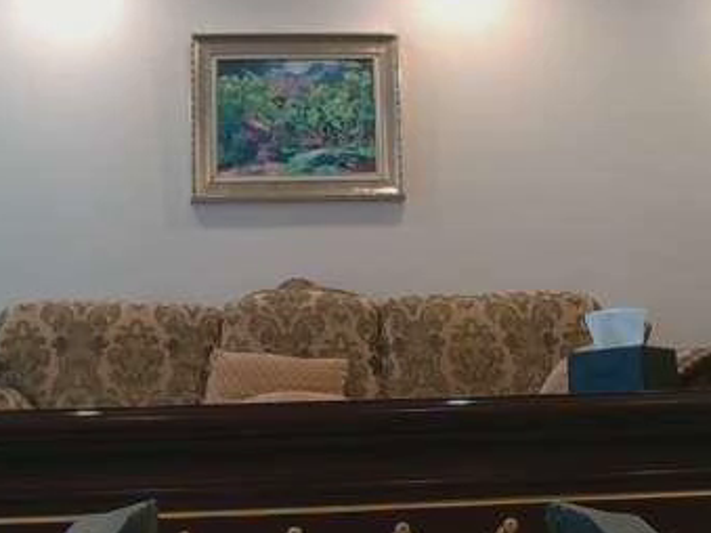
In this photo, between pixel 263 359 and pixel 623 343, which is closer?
pixel 623 343

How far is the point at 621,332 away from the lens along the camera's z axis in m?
1.285

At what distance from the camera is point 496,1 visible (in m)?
3.408

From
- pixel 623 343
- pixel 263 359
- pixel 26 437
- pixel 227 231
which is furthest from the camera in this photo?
pixel 227 231

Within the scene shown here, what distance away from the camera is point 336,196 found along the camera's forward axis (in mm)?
3165

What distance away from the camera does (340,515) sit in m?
0.809

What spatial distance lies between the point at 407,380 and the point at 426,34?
1454mm

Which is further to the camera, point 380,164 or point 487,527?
point 380,164

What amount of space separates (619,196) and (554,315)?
720mm

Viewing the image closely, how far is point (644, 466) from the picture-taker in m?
0.844

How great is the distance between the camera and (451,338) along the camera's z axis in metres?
2.742

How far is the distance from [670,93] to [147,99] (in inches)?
80.89

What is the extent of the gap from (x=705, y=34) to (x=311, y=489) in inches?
127.18

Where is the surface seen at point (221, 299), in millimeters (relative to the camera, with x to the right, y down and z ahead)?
(-499, 123, 3042)

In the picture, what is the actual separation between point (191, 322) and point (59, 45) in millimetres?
1286

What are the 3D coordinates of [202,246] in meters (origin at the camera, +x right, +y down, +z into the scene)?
(-0.575, -0.072, 3.078)

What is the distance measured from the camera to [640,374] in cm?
120.1

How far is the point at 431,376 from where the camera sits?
2.693 m

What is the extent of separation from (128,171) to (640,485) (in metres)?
2.613

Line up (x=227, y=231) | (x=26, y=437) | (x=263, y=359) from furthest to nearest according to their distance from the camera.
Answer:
1. (x=227, y=231)
2. (x=263, y=359)
3. (x=26, y=437)

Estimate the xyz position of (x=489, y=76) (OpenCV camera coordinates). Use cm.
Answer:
(52.4, -74.2, 333.1)

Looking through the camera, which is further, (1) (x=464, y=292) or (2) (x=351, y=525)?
(1) (x=464, y=292)

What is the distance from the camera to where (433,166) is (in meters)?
3.227
